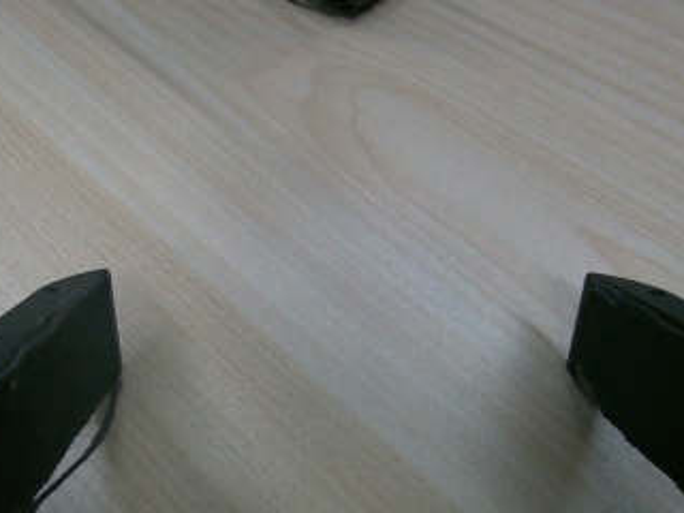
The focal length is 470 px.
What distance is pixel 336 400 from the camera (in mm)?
96

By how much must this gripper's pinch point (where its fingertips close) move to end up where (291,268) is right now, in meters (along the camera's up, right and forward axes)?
(0.004, -0.010, -0.005)

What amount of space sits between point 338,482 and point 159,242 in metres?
0.066

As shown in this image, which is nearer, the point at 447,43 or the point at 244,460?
the point at 244,460

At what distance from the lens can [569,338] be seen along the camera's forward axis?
10.6 cm

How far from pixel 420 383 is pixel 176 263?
61mm

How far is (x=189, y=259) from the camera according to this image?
0.351ft

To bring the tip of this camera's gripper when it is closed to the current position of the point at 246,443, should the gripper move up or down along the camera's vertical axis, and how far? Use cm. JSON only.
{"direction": "down", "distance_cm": 3.1}

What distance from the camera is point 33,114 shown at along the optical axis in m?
0.123

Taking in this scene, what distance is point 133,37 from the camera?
0.456ft

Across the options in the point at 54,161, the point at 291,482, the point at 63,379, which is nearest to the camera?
the point at 63,379

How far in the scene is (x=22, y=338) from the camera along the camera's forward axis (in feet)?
0.191

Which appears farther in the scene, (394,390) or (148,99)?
(148,99)

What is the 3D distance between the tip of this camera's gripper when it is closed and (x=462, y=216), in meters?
0.035

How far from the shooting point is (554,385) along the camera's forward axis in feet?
0.331

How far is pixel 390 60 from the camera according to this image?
14.1 centimetres

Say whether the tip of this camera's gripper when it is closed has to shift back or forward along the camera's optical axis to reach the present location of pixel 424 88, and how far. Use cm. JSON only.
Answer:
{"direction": "forward", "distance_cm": 2.4}

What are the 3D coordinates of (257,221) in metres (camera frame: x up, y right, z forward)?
(0.009, -0.021, 0.113)

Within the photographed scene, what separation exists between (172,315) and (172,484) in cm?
3.4

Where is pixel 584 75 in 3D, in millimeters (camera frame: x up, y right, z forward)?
(54, 71, 144)

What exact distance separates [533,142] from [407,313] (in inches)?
2.47

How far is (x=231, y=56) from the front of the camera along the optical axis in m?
0.138

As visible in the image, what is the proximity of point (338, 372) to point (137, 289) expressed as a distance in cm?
4.9

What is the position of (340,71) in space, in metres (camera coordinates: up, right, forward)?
(0.055, -0.001, 0.138)

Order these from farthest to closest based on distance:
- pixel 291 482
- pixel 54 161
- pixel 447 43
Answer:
pixel 447 43 → pixel 54 161 → pixel 291 482

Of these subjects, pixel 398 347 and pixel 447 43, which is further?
pixel 447 43

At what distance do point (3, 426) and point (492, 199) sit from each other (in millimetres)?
110
